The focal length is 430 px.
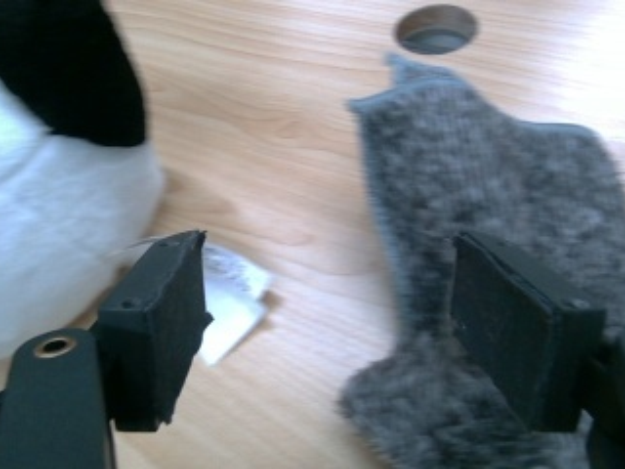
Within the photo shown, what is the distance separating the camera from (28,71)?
13.7 cm

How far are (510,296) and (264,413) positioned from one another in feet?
0.39

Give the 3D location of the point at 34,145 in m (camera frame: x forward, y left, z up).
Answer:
(0.147, 0.100, 0.032)

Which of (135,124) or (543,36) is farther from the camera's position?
(543,36)

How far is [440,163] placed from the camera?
0.15 meters

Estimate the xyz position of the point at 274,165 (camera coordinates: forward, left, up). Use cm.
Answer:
(23.0, 2.1, 3.8)

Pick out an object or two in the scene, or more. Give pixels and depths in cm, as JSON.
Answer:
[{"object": "white sewn-in tag", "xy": [229, 298], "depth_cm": 19.2}, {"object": "small grey furry garment", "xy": [506, 225], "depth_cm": 15.0}]

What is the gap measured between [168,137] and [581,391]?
0.24m

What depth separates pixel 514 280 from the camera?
0.255 ft

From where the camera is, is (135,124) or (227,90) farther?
(227,90)

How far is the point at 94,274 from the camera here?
0.18 m

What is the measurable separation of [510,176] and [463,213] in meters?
0.03

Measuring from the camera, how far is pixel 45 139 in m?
0.15

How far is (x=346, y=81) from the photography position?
0.25 m

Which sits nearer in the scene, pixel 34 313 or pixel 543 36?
pixel 34 313

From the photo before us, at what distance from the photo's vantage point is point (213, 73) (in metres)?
0.28

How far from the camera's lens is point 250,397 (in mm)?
169

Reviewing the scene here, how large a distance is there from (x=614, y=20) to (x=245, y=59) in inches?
8.48
